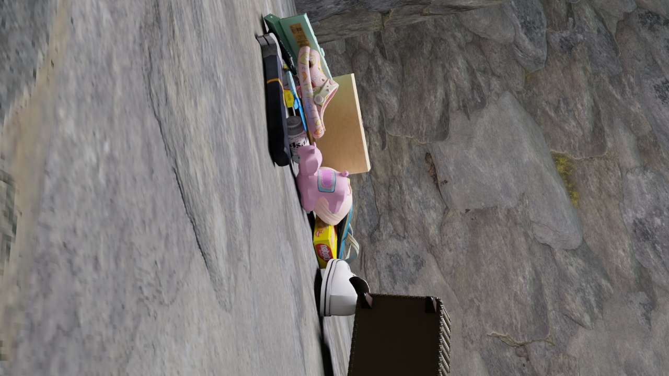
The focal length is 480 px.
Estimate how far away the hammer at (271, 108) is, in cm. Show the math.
Edge pixels: (267, 33), (282, 166)
Actual size across the line of sight ≈ 24.1 cm
Apparent size = sqrt((282 - 267)^2 + (166 - 33)^2) = 134 px
Depth = focal length * actual size / apparent size = 480 * 24.1 / 134 = 86.3 cm
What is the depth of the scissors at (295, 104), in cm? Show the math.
Edge pixels: (290, 71), (304, 130)
Actual size across the line of sight ≈ 12.2 cm
Apparent size = sqrt((304 - 290)^2 + (130 - 71)^2) = 61 px
Depth = focal length * actual size / apparent size = 480 * 12.2 / 61 = 96.0 cm
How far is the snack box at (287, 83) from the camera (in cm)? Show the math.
Edge pixels: (285, 64), (290, 108)
Actual size across the line of sight ≈ 11.3 cm
Apparent size = sqrt((290 - 285)^2 + (108 - 64)^2) = 44 px
Depth = focal length * actual size / apparent size = 480 * 11.3 / 44 = 123.3 cm
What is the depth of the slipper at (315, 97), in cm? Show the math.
Edge pixels: (306, 45), (322, 136)
Actual size across the line of sight ≈ 19.6 cm
Apparent size = sqrt((322 - 306)^2 + (136 - 45)^2) = 92 px
Depth = focal length * actual size / apparent size = 480 * 19.6 / 92 = 102.3 cm
